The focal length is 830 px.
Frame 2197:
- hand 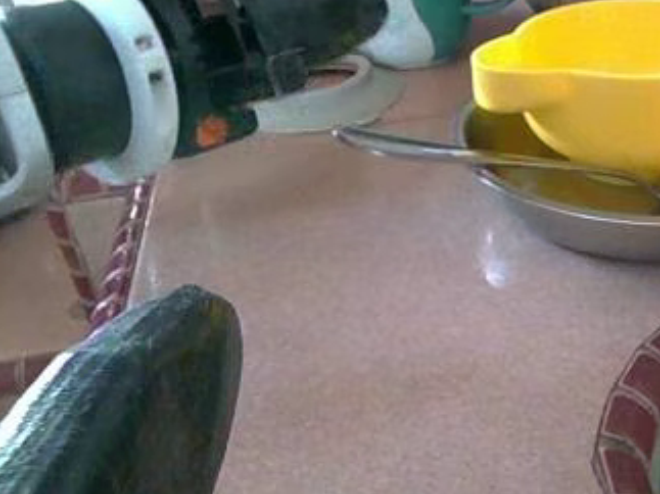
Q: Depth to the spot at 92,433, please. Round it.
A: 7 centimeters
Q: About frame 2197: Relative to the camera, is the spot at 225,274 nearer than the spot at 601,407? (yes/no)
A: no
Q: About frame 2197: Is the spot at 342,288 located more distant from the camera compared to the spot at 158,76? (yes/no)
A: yes
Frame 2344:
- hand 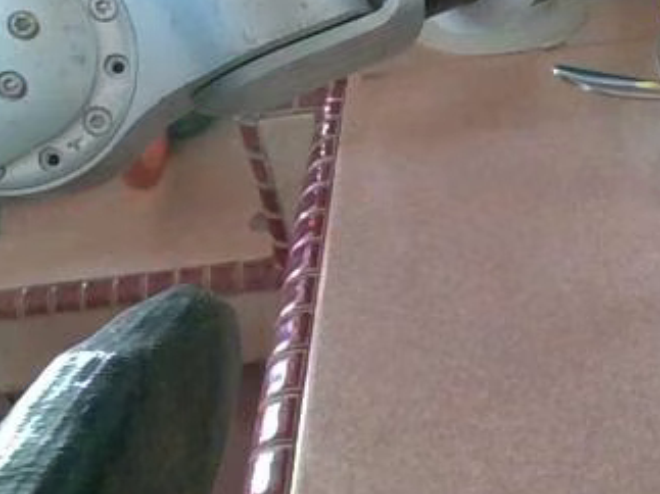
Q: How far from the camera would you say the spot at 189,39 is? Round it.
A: 17 centimeters
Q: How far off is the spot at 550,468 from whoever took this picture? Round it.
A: 21 centimeters
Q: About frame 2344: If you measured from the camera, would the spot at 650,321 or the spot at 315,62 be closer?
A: the spot at 315,62
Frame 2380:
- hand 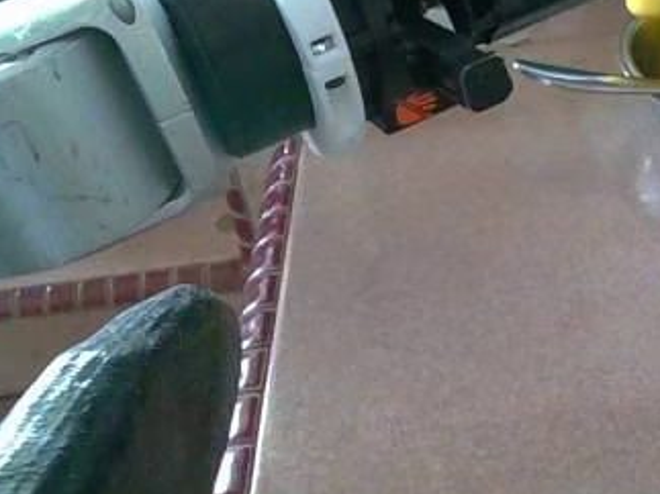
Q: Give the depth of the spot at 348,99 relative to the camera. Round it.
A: 19 centimeters
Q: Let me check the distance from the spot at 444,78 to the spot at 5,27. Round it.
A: 10 centimeters
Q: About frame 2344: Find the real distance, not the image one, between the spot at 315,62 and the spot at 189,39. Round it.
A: 3 centimeters
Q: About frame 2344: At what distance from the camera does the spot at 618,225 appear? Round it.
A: 29 centimeters
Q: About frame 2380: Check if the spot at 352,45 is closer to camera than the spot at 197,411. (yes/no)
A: no
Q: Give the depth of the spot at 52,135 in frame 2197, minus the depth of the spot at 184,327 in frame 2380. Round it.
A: 14 centimeters
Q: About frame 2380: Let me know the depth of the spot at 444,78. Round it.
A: 20 centimeters
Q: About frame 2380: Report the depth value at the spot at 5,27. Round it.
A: 18 centimeters
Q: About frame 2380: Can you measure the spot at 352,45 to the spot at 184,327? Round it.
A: 12 centimeters
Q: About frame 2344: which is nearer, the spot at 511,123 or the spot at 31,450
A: the spot at 31,450
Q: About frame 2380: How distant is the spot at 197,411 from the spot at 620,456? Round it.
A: 15 centimeters
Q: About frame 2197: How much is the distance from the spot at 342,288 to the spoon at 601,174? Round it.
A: 11 centimeters
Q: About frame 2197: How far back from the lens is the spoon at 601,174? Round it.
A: 31 centimeters
